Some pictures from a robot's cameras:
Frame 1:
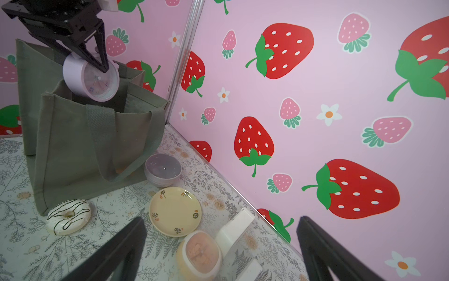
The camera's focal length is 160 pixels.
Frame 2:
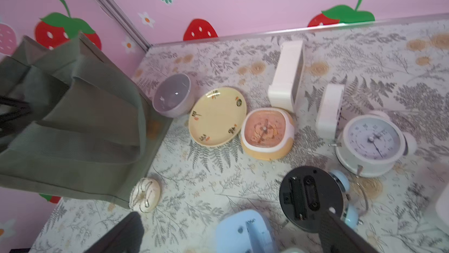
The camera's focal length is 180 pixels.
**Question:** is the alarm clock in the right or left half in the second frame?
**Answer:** right

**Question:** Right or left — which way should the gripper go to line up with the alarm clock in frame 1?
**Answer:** left

